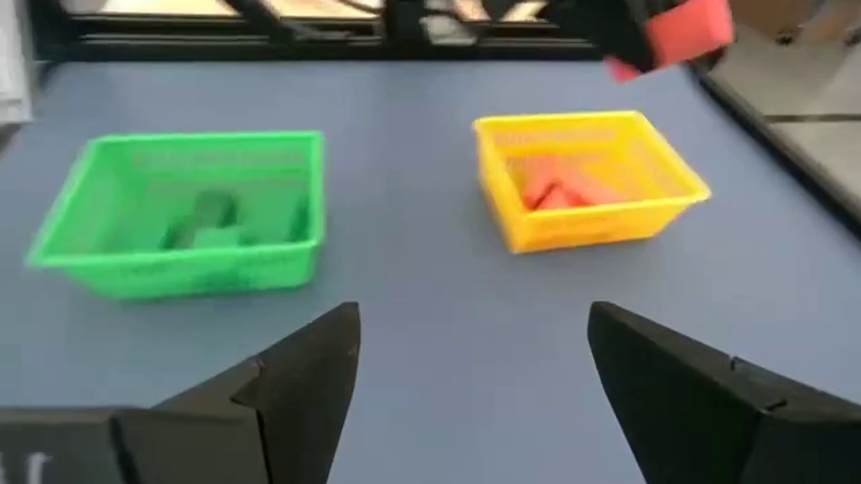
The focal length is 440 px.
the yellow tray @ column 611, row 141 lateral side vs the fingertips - right
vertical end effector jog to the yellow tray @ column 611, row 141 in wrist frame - up 6 mm
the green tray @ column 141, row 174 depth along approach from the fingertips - 211 mm
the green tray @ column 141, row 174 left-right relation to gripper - left
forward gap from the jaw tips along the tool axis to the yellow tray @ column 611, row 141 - 297 mm
